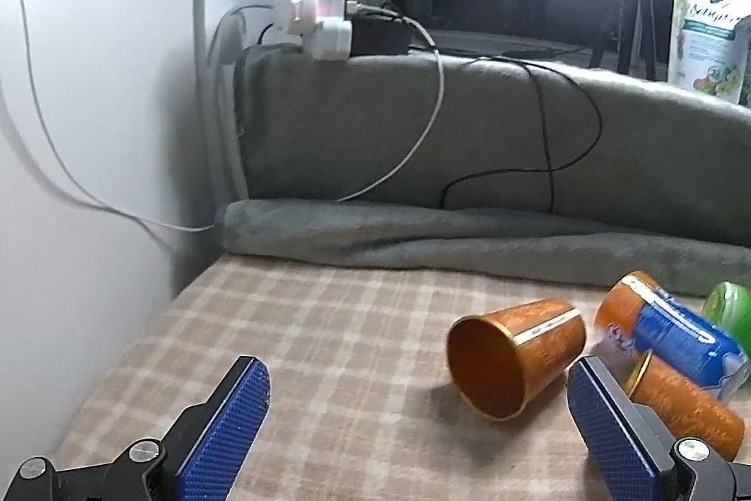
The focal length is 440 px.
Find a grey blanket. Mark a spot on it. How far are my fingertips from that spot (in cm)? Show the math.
Where the fingertips would meet: at (418, 356), depth: about 13.1 cm
Grey blanket: at (507, 243), depth: about 40.6 cm
Ahead = object depth - fingertip depth = 40.6 - 13.1 = 27.5 cm
Right of the fingertips: about 8.3 cm
Down from the fingertips: about -3.4 cm
Distance = sqrt(ahead^2 + right^2 + down^2) = sqrt(27.5^2 + 8.3^2 + (-3.4)^2) = 28.9 cm
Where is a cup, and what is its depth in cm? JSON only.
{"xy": [503, 368], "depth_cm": 29.1}
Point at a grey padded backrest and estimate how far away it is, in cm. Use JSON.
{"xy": [680, 163], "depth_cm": 38.1}
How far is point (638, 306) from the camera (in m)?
0.291
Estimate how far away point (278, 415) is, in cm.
25.7
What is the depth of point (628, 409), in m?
0.084
